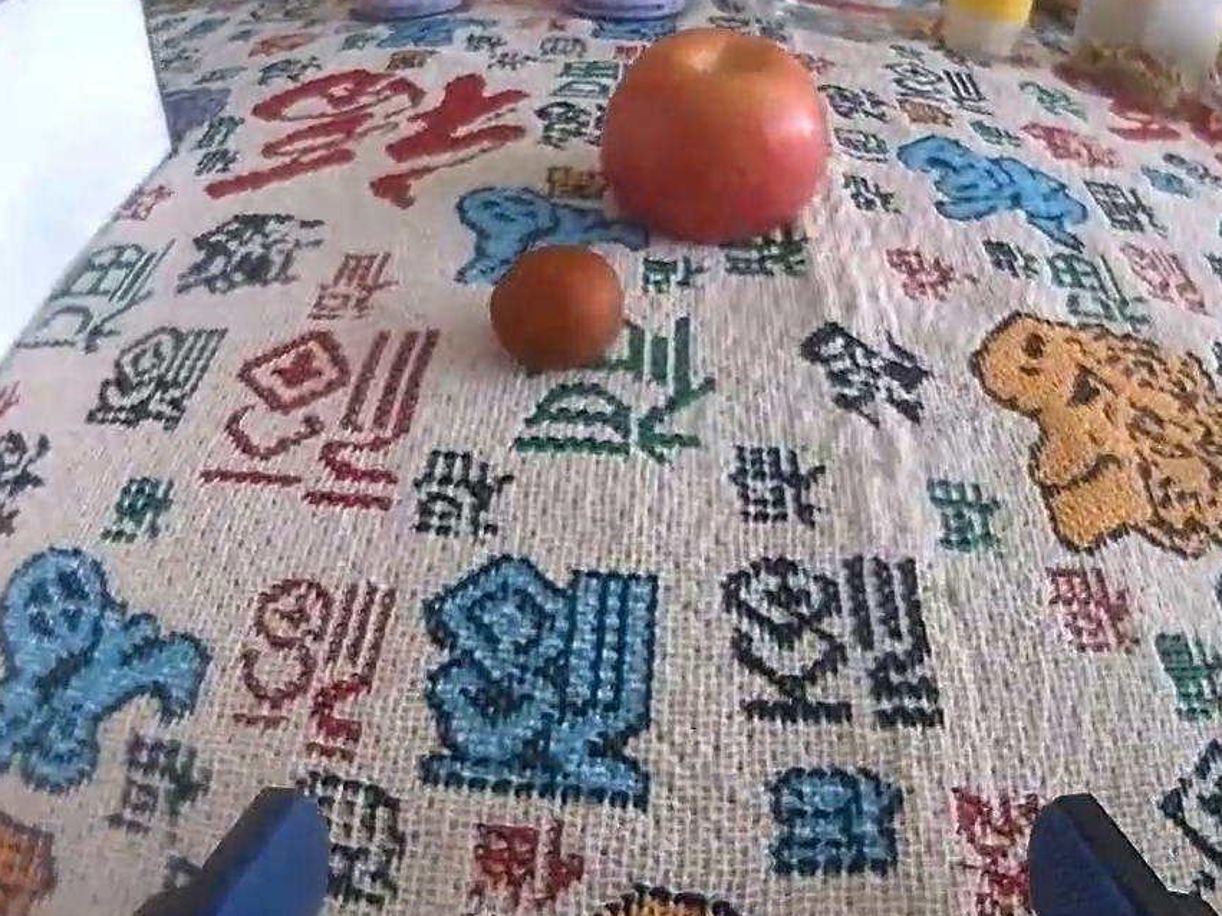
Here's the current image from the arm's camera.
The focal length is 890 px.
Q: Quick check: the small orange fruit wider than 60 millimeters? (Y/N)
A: N
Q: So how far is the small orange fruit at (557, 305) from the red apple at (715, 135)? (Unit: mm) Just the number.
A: 72
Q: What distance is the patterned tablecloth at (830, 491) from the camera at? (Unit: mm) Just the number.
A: 195
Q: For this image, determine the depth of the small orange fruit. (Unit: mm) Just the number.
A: 201
